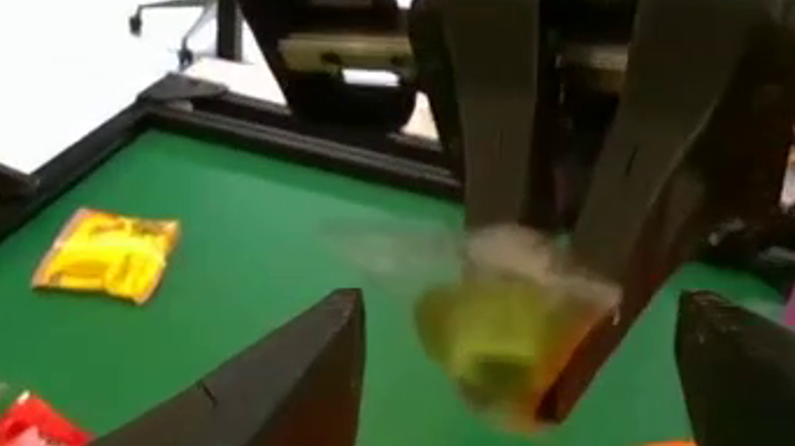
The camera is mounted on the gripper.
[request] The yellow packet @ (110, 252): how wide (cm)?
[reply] 7.3 cm
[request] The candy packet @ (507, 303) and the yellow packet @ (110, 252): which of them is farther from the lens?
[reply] The yellow packet
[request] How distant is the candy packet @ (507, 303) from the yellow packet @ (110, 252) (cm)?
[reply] 42.6 cm
